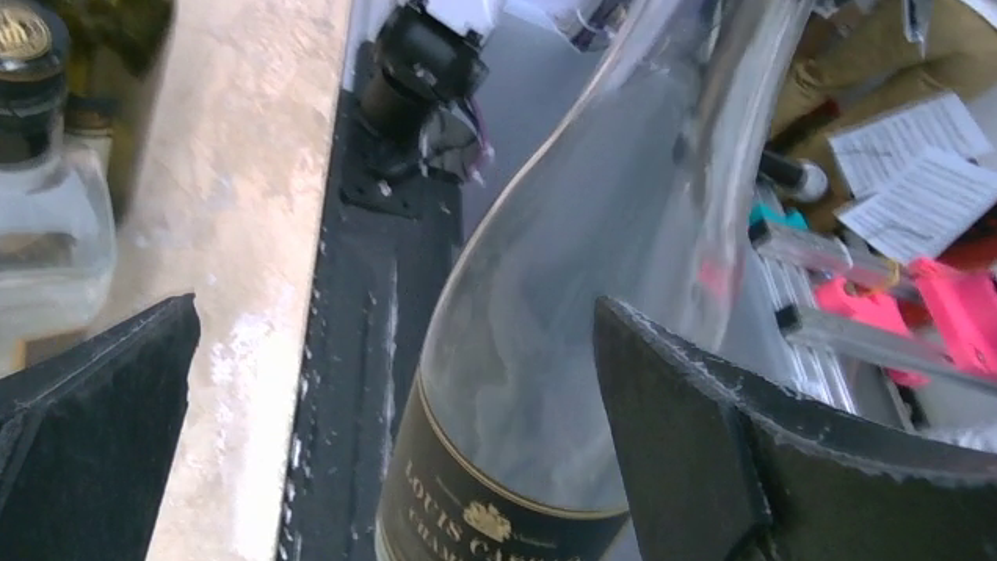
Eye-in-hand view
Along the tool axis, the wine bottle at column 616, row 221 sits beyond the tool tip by 2.1 centimeters.
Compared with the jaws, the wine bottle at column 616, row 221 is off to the right.
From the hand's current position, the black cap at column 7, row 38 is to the left.
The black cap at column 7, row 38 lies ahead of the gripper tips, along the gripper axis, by 7.1 centimeters.
